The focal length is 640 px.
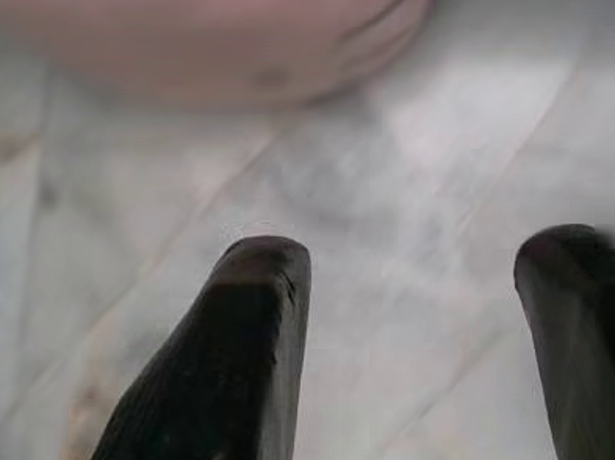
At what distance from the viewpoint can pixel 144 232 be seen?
2.428ft

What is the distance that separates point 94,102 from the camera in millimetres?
788

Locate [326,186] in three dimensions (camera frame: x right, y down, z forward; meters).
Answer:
(0.020, -0.044, 0.654)

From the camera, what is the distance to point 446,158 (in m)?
0.61

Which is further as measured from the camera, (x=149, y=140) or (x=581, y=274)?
(x=149, y=140)

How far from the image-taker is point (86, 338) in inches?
30.72

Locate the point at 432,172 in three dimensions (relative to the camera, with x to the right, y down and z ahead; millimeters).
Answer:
(124, -57, 620)

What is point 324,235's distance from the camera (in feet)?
2.15

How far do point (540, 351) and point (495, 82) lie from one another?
0.55 meters

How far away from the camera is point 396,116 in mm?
630

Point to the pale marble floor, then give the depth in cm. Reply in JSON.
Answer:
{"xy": [493, 130], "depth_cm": 60.0}

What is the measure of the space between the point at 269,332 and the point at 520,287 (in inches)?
1.96

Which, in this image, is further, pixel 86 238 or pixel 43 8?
pixel 86 238

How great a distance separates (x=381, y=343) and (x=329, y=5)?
336 mm

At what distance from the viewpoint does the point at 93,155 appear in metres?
0.78

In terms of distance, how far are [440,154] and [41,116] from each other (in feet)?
1.67

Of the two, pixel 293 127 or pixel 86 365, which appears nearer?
pixel 293 127

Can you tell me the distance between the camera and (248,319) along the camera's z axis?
2.74 inches
